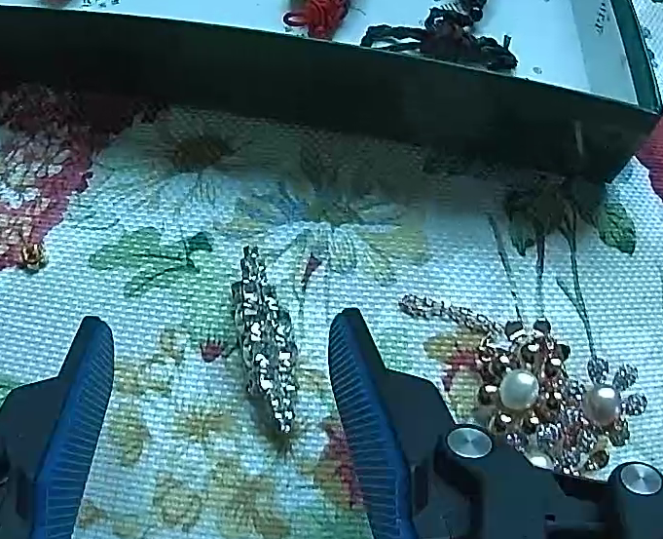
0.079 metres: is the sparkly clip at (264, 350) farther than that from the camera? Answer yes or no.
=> yes
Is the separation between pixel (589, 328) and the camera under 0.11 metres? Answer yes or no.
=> no
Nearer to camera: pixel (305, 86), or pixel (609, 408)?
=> pixel (609, 408)
